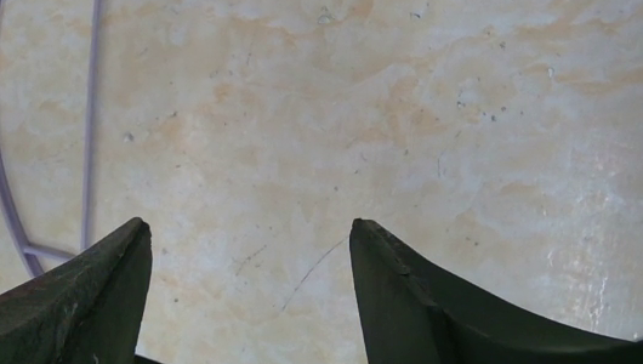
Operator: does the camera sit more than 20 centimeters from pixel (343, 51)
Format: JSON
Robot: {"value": true}
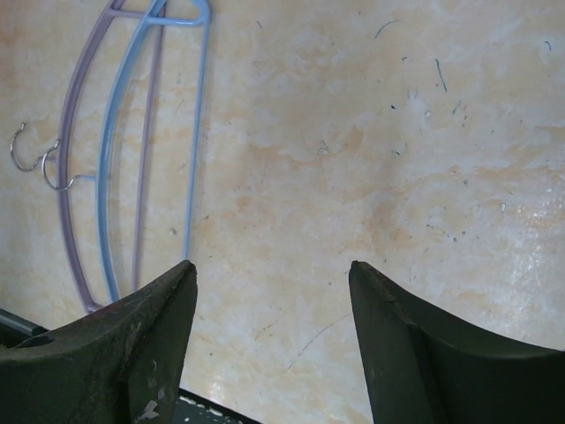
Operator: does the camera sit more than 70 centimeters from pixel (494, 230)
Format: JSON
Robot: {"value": false}
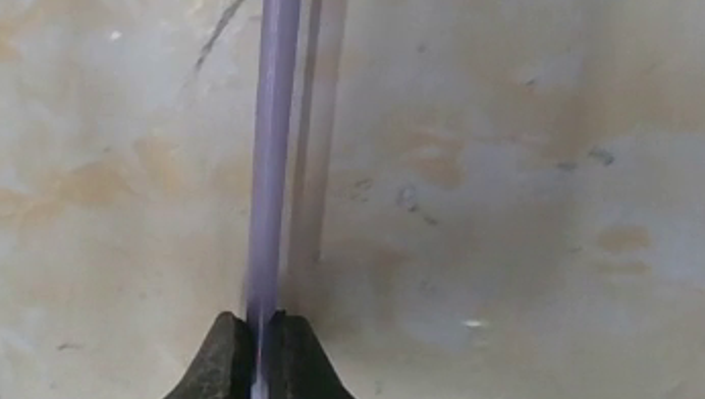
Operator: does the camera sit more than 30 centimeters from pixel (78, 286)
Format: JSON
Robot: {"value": false}
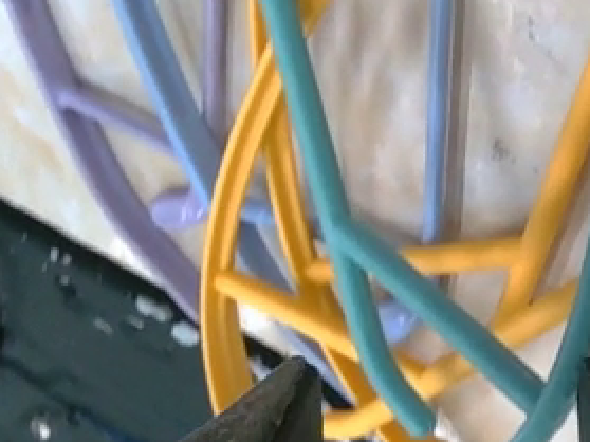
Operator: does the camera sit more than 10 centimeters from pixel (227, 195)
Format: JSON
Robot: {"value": true}
